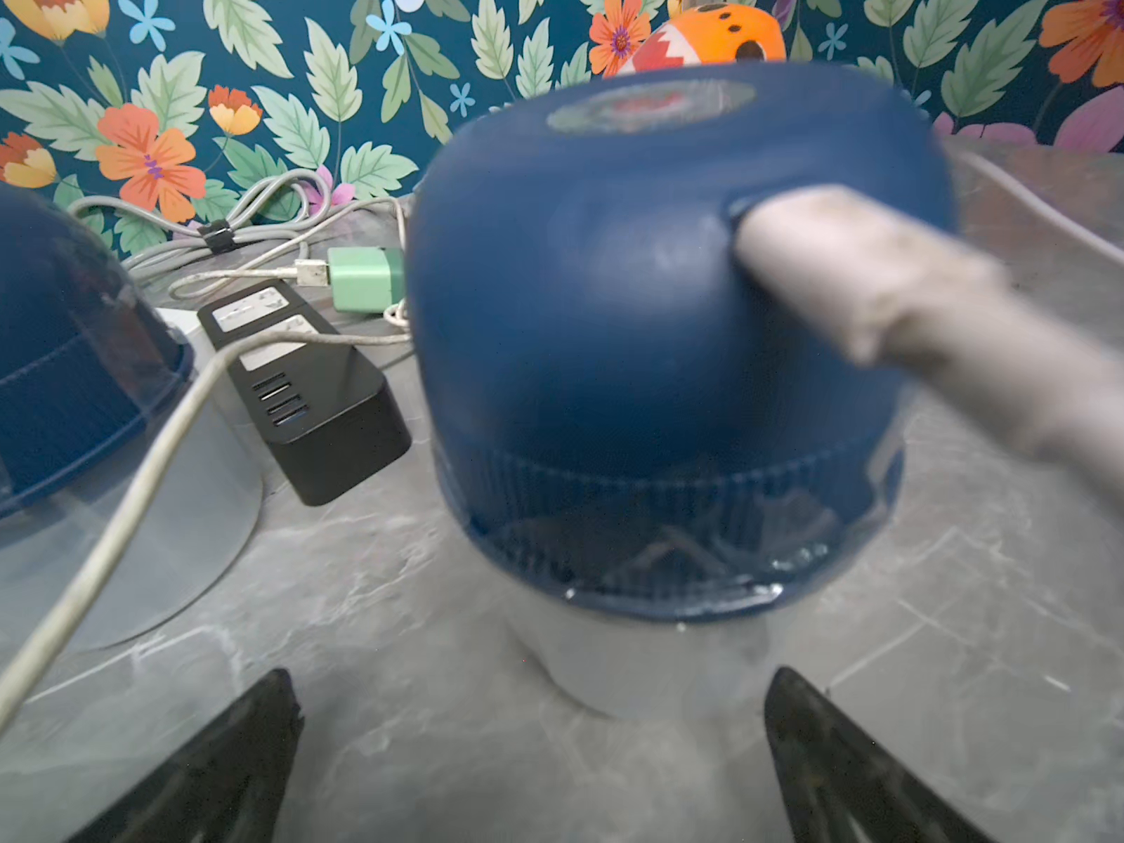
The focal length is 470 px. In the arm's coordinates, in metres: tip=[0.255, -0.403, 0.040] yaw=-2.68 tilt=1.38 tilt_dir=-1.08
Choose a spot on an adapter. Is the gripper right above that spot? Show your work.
Adapter: at (315, 393)
Going straight down, the gripper lands at: (554, 747)
Gap right in the image ≈ -0.086 m
Gap up in the image ≈ 0.108 m
Image right, in the arm's axes = (cos(yaw), sin(yaw)) = (cos(-2.68), sin(-2.68)) = (-0.895, -0.445)
Image up, in the arm's axes = (-sin(yaw), cos(yaw)) = (0.445, -0.895)
Move = gap right × image right + gap up × image up = -0.086 × (-0.895, -0.445) + 0.108 × (0.445, -0.895) = (0.125, -0.058) m
New position = tip + move = (0.255, -0.403) + (0.125, -0.058) = (0.380, -0.461) m
Distance to move = √(0.125² + (-0.058)²) = 0.138 m
Lined up (within 0.02 m)? 0.138 ≥ 0.02, so no
